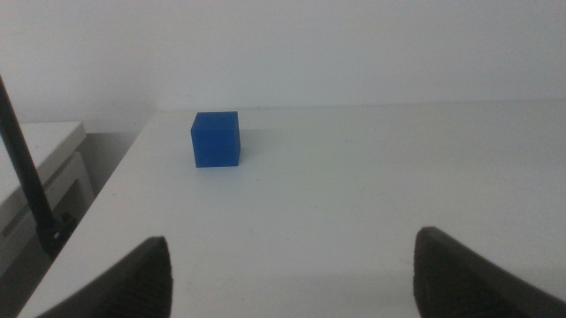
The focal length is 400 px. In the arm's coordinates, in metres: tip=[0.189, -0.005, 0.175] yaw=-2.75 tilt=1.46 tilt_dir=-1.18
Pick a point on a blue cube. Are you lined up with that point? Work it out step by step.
Blue cube: at (216, 139)
Spot straight below the gripper: below the image
Offset right in the image ≈ -0.084 m
Offset up in the image ≈ 0.339 m
Image right, in the arm's axes = (cos(yaw), sin(yaw)) = (cos(-2.75), sin(-2.75)) = (-0.924, -0.382)
Image up, in the arm's axes = (-sin(yaw), cos(yaw)) = (0.382, -0.924)
Move = offset right × image right + offset up × image up = -0.084 × (-0.924, -0.382) + 0.339 × (0.382, -0.924) = (0.207, -0.281) m
Goal = tip + move = (0.189, -0.005) + (0.207, -0.281) = (0.396, -0.286) m
Length of the move = √(0.207² + (-0.281)²) = 0.349 m
Lined up (within 0.02 m)? 0.349 ≥ 0.02, so no
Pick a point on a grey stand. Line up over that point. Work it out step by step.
Grey stand: at (35, 185)
Spot straight below the gripper: below the image
Offset right in the image ≈ -0.287 m
Offset up in the image ≈ 0.303 m
Image right, in the arm's axes = (cos(yaw), sin(yaw)) = (cos(-2.75), sin(-2.75)) = (-0.924, -0.382)
Image up, in the arm's axes = (-sin(yaw), cos(yaw)) = (0.382, -0.924)
Move = offset right × image right + offset up × image up = -0.287 × (-0.924, -0.382) + 0.303 × (0.382, -0.924) = (0.381, -0.170) m
Goal = tip + move = (0.189, -0.005) + (0.381, -0.170) = (0.570, -0.175) m
Length of the move = √(0.381² + (-0.170)²) = 0.417 m
Lined up before moving (within 0.02 m)? 0.417 ≥ 0.02, so no
